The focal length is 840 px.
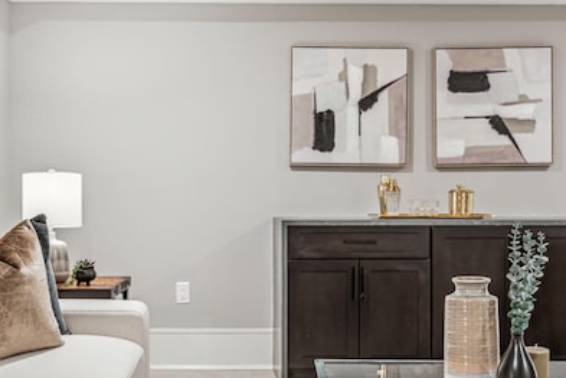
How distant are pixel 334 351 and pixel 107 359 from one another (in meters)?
1.77

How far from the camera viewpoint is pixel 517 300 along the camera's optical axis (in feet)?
7.23

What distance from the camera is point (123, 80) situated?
4.80 m

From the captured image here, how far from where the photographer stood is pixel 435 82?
4833 mm

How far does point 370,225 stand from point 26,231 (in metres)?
1.94

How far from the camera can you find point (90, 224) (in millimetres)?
4785

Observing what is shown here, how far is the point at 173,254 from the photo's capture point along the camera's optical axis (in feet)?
15.8

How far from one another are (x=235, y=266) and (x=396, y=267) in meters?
0.99

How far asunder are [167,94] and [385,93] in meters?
1.24

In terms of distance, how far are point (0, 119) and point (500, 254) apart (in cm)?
277

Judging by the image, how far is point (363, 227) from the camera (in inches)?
171

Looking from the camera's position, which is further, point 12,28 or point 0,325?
point 12,28

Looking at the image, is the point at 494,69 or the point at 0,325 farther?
the point at 494,69

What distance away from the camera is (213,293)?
484 centimetres

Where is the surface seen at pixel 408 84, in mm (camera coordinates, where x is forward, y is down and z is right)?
(4833, -594, 713)

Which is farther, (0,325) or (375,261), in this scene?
(375,261)

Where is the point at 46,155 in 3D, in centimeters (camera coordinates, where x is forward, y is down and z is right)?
(478, -19, -135)

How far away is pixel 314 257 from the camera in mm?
4331

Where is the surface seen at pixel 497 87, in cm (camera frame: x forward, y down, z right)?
(484, -58, 122)

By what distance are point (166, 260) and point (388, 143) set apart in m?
1.43

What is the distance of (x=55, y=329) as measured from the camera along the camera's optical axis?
9.51ft
